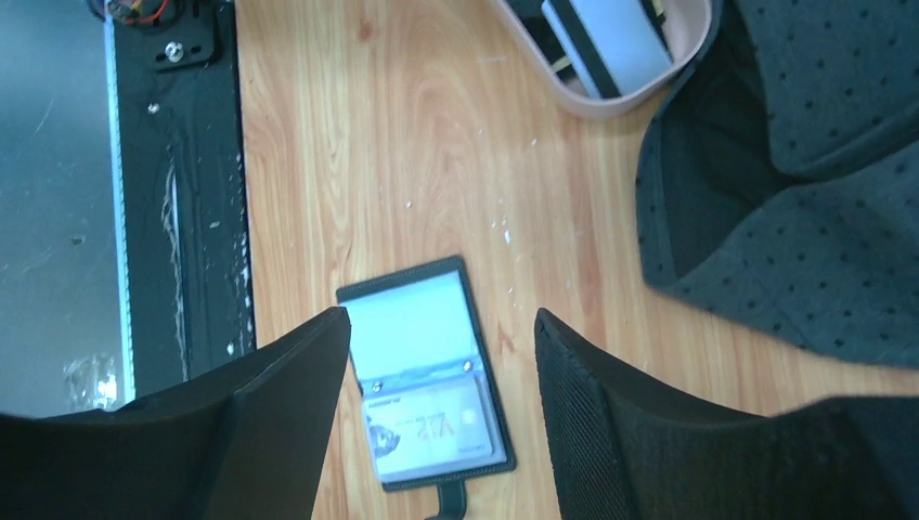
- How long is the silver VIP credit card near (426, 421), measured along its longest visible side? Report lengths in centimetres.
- 8.7 centimetres
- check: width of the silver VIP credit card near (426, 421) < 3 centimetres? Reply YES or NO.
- NO
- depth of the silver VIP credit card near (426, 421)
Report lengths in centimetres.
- 33.0 centimetres
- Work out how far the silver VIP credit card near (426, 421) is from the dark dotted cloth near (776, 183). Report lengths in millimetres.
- 278 millimetres
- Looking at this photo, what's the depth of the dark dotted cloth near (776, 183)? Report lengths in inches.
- 11.4 inches
